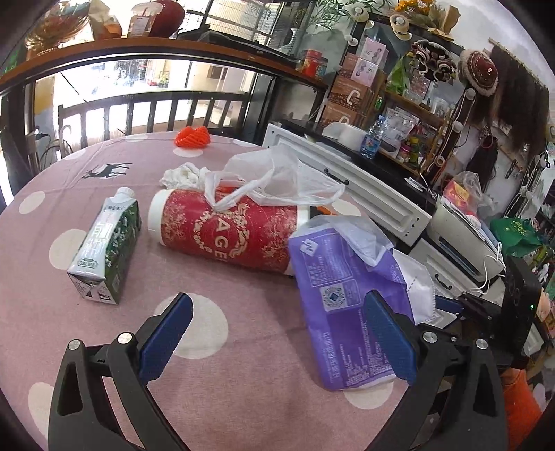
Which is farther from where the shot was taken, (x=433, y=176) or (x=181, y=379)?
(x=433, y=176)

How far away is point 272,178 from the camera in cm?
21.6

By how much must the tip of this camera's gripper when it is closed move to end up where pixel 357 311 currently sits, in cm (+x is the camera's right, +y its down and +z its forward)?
(6.4, 2.9, 2.6)

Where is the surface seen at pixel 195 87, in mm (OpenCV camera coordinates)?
(-519, -911, 1043)

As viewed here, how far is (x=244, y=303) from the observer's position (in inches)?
8.07

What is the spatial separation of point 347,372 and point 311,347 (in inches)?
1.86

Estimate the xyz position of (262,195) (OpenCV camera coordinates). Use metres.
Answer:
(-0.015, -0.036, 0.202)

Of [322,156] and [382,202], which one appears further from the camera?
[322,156]

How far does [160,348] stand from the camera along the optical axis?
7.0 centimetres

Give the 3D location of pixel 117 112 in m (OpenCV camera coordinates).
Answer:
(-0.824, -0.619, 0.728)

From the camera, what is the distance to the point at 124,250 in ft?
0.550

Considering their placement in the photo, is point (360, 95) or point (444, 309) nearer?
point (444, 309)

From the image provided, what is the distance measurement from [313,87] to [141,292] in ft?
4.088

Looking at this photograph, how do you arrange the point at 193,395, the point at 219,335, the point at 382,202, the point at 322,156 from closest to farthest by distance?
1. the point at 193,395
2. the point at 219,335
3. the point at 382,202
4. the point at 322,156

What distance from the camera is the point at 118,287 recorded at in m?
0.149

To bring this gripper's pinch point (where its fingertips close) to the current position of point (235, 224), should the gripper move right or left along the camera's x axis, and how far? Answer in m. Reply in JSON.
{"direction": "left", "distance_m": 0.039}

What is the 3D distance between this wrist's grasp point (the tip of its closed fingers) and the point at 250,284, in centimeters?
10.0

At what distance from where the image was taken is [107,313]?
0.140 metres

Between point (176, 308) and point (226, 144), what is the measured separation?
515 mm

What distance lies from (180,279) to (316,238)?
141 millimetres

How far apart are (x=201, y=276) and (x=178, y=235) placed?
0.050 m

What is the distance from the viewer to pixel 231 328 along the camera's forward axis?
18.0 cm

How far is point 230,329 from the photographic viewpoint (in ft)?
0.587

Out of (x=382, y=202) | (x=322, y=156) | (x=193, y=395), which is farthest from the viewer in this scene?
(x=322, y=156)

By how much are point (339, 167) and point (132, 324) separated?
0.787 meters

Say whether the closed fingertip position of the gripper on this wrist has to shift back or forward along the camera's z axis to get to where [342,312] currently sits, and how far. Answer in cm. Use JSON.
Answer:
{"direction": "forward", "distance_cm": 2.9}

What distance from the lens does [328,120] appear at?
1.004 meters
